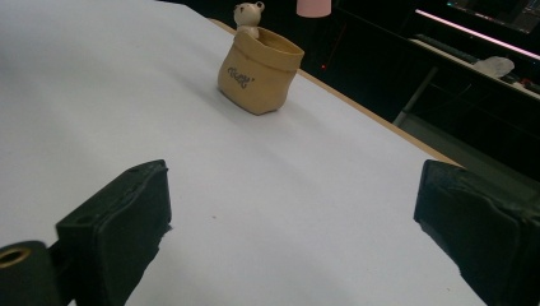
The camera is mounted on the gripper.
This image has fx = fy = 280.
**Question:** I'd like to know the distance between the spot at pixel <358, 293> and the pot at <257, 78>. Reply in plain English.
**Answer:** From the spot at pixel <358, 293> to the pot at <257, 78> it is 8.5in.

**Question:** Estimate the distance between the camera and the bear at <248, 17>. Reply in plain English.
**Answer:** Measured from the camera, the bear at <248, 17> is 11.1in away.

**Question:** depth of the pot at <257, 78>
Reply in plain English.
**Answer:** The pot at <257, 78> is at a depth of 11.5in.

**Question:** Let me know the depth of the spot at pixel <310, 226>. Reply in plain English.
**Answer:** The spot at pixel <310, 226> lies at roughly 8.2in from the camera.

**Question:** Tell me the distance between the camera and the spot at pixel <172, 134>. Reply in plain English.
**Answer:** The camera is separated from the spot at pixel <172, 134> by 9.4in.

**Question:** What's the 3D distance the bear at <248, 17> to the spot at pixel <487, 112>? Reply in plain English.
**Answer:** In the real scene, the bear at <248, 17> and the spot at pixel <487, 112> are separated by 65.0in, point to point.

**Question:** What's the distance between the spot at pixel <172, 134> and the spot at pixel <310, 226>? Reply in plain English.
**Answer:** The real-world distance between the spot at pixel <172, 134> and the spot at pixel <310, 226> is approximately 5.4in.

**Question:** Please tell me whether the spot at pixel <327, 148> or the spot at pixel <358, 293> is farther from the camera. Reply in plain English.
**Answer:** Of the spot at pixel <327, 148> and the spot at pixel <358, 293>, the more remote from the camera is the spot at pixel <327, 148>.

